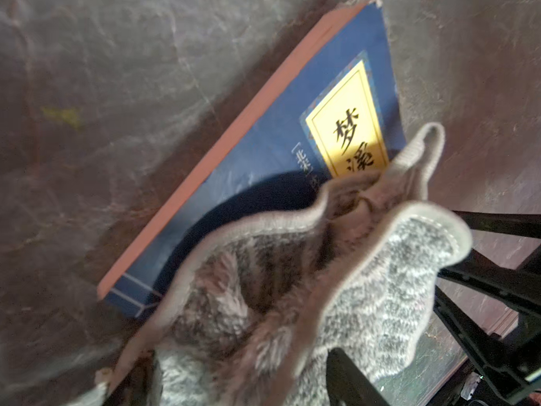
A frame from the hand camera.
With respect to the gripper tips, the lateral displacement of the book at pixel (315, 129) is 0.03 m right.
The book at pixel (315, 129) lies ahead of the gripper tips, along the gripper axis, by 0.04 m.
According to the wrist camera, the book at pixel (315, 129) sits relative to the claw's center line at 0.07 m up.
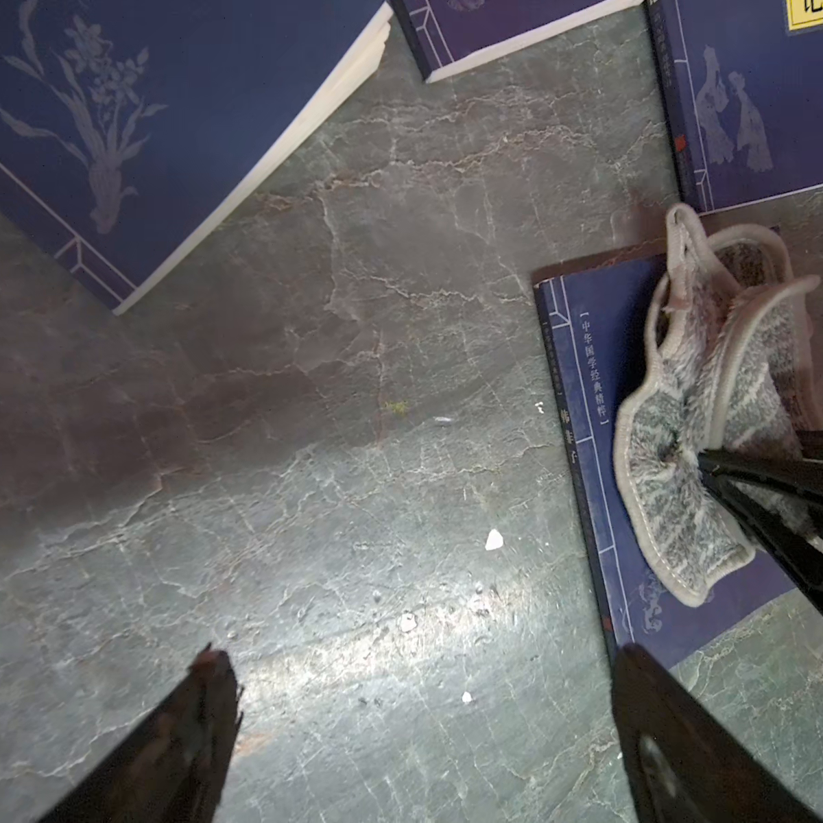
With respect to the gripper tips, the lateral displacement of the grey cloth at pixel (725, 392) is 0.13 m right.
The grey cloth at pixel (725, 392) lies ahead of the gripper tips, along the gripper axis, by 0.11 m.
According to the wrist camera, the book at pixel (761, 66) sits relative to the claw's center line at 0.13 m up.
